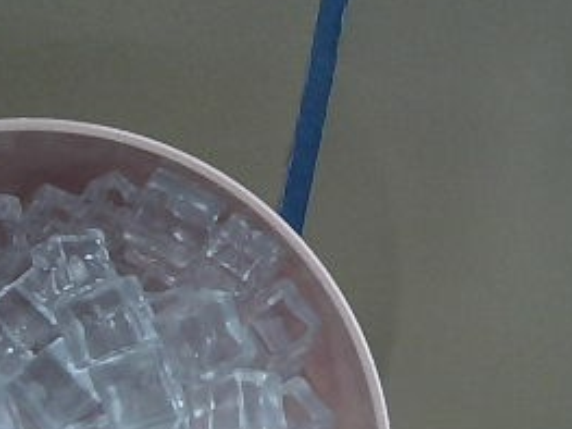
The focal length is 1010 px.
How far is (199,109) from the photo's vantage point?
37.5cm

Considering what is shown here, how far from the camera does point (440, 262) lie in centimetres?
37.4

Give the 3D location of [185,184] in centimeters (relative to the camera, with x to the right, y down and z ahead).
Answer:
(-3.0, -0.9, 30.5)

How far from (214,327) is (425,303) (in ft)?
0.312

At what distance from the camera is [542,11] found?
1.219ft

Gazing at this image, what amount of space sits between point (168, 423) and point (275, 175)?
0.104 m

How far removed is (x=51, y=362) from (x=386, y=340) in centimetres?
12.5

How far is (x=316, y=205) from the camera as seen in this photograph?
37.5cm

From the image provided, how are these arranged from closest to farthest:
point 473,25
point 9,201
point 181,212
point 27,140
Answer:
1. point 27,140
2. point 181,212
3. point 9,201
4. point 473,25

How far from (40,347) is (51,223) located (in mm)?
41

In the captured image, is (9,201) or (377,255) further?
(377,255)

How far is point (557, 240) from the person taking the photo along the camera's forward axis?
0.373m

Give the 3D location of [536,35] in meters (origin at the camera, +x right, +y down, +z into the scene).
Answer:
(0.093, -0.066, 0.372)

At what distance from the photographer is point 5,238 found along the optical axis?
0.332 meters

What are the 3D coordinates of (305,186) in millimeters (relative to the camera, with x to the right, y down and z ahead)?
(7, -10, 375)

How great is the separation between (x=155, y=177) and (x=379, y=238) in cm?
10.2

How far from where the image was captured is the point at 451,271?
37.4cm

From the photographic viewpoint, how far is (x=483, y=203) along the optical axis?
1.225 ft

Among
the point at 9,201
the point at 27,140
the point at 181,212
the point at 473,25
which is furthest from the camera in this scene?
the point at 473,25

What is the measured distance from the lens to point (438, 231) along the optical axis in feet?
1.227

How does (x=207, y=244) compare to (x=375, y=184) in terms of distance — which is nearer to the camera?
(x=207, y=244)

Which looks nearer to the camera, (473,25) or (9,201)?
(9,201)

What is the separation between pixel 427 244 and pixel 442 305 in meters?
0.024
